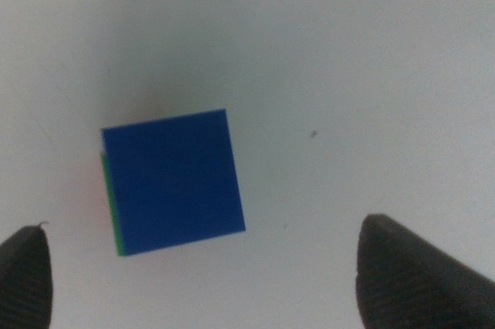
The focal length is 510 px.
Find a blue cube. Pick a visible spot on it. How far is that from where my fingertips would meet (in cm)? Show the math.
Where the fingertips would meet: pixel (204, 260), depth ~ 11.9 cm
Blue cube: pixel (173, 181), depth ~ 18.0 cm
Ahead = object depth - fingertip depth = 18.0 - 11.9 = 6.1 cm
Right of the fingertips ~ -0.9 cm
Down from the fingertips ~ -1.2 cm
Distance = sqrt(ahead**2 + right**2 + down**2) = sqrt(6.1**2 + (-0.9)**2 + (-1.2)**2) = 6.3 cm
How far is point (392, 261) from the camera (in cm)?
10.0
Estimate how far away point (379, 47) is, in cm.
35.2
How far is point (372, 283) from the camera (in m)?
0.111
